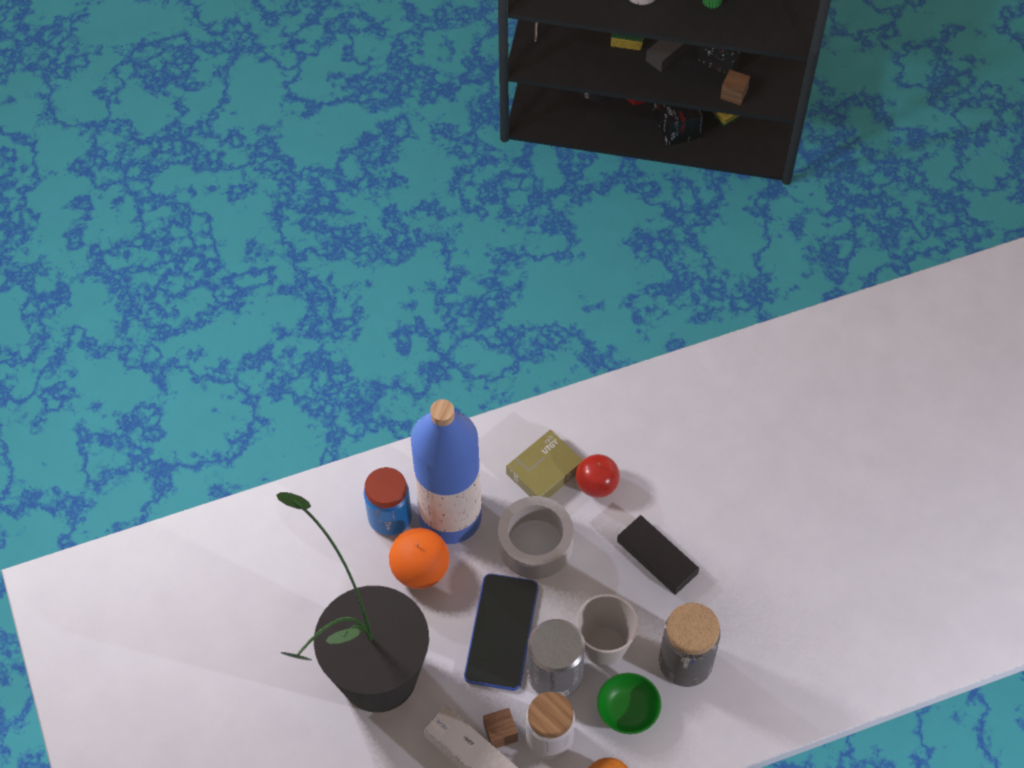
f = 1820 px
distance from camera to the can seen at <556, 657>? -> The can seen at <556, 657> has a depth from the camera of 2.34 m.
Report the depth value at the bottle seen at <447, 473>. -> The camera is separated from the bottle seen at <447, 473> by 2.35 m.
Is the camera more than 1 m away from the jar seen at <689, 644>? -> yes
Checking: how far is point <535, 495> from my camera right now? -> Point <535, 495> sits 2.55 m from the camera.
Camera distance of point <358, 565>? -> As far as I can tell, point <358, 565> is 2.53 m from the camera.
